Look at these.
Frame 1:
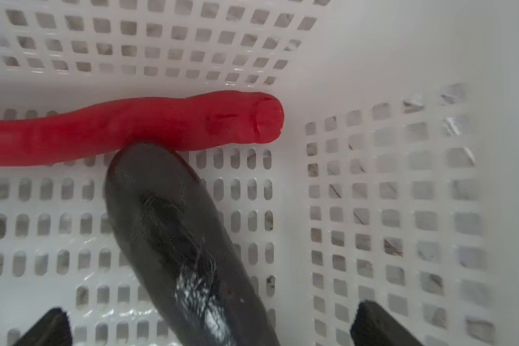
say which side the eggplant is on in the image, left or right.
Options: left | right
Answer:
left
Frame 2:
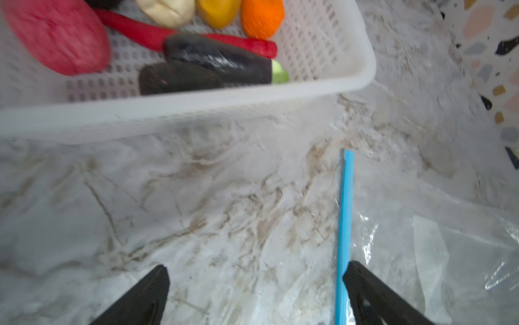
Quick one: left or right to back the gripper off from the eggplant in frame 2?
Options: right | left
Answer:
right
